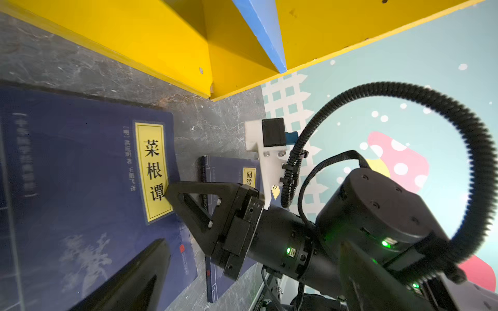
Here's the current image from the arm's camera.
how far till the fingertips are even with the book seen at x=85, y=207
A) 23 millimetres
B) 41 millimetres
B)
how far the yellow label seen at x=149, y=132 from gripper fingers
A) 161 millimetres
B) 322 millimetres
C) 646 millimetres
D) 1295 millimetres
A)
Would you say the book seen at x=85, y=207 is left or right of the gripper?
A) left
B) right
A)
